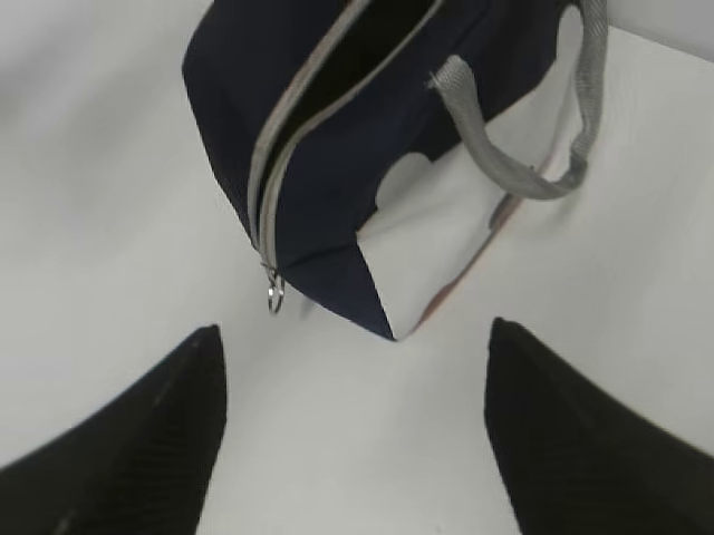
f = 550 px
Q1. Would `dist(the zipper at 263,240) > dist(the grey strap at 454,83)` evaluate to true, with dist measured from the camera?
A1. Yes

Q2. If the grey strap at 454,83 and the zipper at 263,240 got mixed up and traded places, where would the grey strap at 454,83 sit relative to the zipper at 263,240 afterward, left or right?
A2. Left

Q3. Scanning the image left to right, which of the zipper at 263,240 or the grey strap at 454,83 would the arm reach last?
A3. The grey strap

